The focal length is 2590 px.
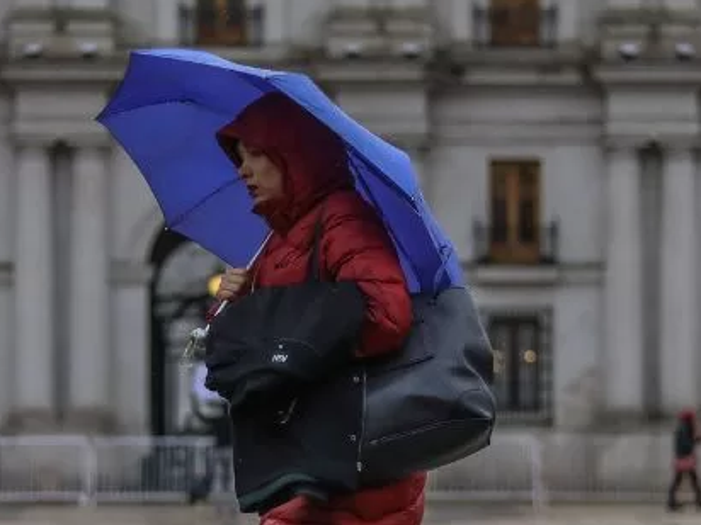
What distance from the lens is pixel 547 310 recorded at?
42.7m

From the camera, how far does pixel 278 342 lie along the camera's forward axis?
671 centimetres

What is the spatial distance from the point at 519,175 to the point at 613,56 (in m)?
2.52

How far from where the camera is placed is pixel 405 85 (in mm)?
41904

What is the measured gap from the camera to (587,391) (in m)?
42.5

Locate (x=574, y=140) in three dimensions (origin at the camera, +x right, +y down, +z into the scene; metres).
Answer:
(3.70, -2.02, 43.08)

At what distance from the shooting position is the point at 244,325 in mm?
6857

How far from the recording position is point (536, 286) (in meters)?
42.7

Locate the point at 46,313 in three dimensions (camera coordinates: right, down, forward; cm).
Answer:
(-489, 82, 4157)

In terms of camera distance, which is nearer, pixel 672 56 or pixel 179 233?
pixel 179 233

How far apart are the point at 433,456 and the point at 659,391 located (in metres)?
36.1

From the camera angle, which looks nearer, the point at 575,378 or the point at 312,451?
the point at 312,451

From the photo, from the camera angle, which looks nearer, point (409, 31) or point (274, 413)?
point (274, 413)

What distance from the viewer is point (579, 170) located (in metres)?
43.1

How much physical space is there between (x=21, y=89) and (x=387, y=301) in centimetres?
3540

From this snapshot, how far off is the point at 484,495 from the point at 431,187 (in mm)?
5720

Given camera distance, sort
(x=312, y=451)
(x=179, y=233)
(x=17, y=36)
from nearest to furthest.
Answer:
(x=312, y=451)
(x=179, y=233)
(x=17, y=36)

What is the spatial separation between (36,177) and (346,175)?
115ft

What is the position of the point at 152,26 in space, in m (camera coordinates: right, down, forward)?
(-3.26, -3.88, 42.61)

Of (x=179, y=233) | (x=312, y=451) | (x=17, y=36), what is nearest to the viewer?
(x=312, y=451)

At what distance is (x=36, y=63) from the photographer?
41525 millimetres

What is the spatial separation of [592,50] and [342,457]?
36414mm

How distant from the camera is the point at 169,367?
4442 cm
